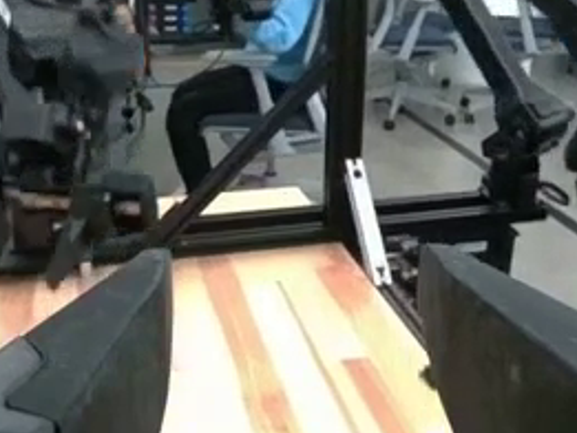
Out of the point at <551, 334> and the table located at <266, 358>, the one further from the camera is the table located at <266, 358>.
The camera is separated from the point at <261, 365> by 66.4 cm.
The photo places the point at <122, 288> at a depth of 8.9 cm.
From where the picture was taken, the point at <533, 394> is about 7.8 cm away.
From where the picture was taken, the point at <200, 361> is about 66.3 cm away.
The range from the camera to the point at <463, 87> is 425.1 cm.
